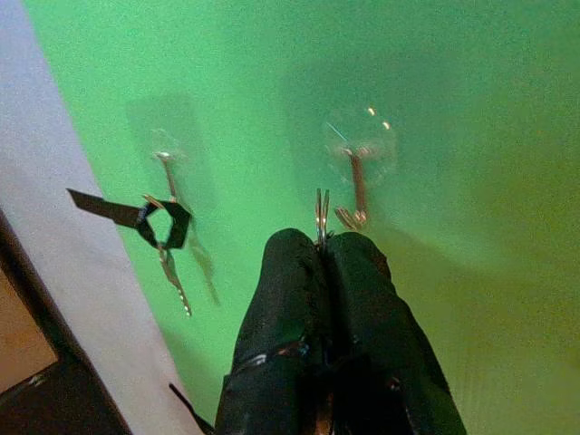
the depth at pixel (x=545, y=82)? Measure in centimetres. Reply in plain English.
Measured from the camera, pixel (x=545, y=82) is 8 cm away.

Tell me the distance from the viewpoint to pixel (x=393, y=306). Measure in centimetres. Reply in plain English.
The camera sees pixel (x=393, y=306) at a depth of 7 cm.

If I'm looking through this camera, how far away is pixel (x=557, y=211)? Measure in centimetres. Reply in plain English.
Pixel (x=557, y=211) has a depth from the camera of 9 cm.

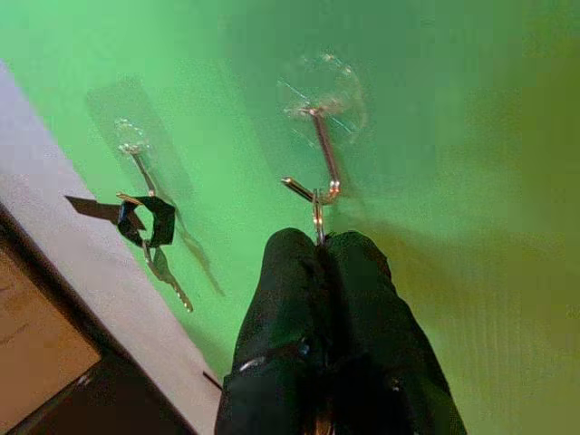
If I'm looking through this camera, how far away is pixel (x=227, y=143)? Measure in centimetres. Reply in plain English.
The z-distance from the camera to pixel (x=227, y=143) is 12 cm.

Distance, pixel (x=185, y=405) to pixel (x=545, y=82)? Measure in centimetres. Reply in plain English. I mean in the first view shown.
From pixel (x=185, y=405) to pixel (x=545, y=82) it is 39 cm.

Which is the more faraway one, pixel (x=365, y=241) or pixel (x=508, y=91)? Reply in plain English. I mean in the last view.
Of pixel (x=365, y=241) and pixel (x=508, y=91), the one sitting further away is pixel (x=365, y=241).

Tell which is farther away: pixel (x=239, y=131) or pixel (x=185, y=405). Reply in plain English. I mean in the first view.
For pixel (x=239, y=131) versus pixel (x=185, y=405), the deeper object is pixel (x=185, y=405).

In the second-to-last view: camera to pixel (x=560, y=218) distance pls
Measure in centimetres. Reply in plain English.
Pixel (x=560, y=218) sits 9 cm from the camera.

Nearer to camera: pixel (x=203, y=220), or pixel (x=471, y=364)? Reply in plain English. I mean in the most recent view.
For pixel (x=203, y=220) versus pixel (x=471, y=364), closer to the camera is pixel (x=471, y=364).

